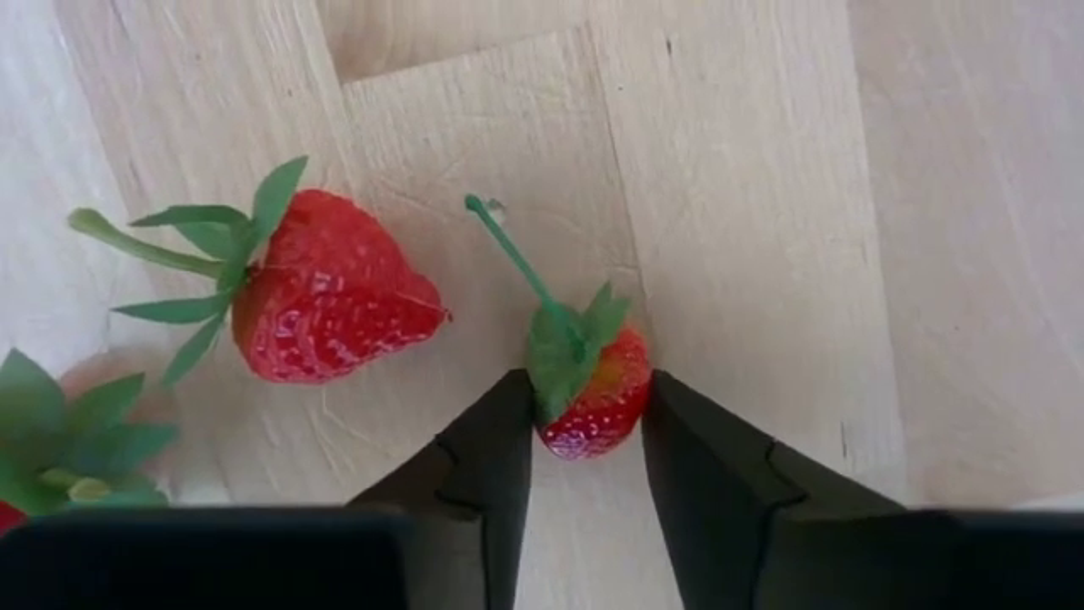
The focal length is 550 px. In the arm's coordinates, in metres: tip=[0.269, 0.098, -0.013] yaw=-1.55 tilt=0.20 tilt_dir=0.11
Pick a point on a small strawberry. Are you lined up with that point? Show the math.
Small strawberry: pixel (590, 388)
Spot straight below the gripper: (592, 396)
Gap right in the image ≈ -0.002 m
Gap up in the image ≈ 0.007 m
Image right, in the arm's axes = (cos(yaw), sin(yaw)) = (cos(-1.55), sin(-1.55)) = (0.021, -1.000)
Image up, in the arm's axes = (-sin(yaw), cos(yaw)) = (1.000, 0.021)
Move = gap right × image right + gap up × image up = -0.002 × (0.021, -1.000) + 0.007 × (1.000, 0.021) = (0.007, 0.002) m
New position = tip + move = (0.269, 0.098) + (0.007, 0.002) = (0.276, 0.100) m
Length of the move = √(0.007² + 0.002²) = 0.007 m
Lined up (within 0.02 m)? 0.007 < 0.02, so yes
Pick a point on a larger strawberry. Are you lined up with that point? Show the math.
Larger strawberry: pixel (331, 297)
Spot straight below the gripper: (592, 396)
Gap right in the image ≈ -0.041 m
Gap up in the image ≈ 0.024 m
Image right, in the arm's axes = (cos(yaw), sin(yaw)) = (cos(-1.55), sin(-1.55)) = (0.021, -1.000)
Image up, in the arm's axes = (-sin(yaw), cos(yaw)) = (1.000, 0.021)
Move = gap right × image right + gap up × image up = -0.041 × (0.021, -1.000) + 0.024 × (1.000, 0.021) = (0.023, 0.042) m
New position = tip + move = (0.269, 0.098) + (0.023, 0.042) = (0.292, 0.140) m
Length of the move = √(0.023² + 0.042²) = 0.048 m
Lined up (within 0.02 m)? 0.048 ≥ 0.02, so no
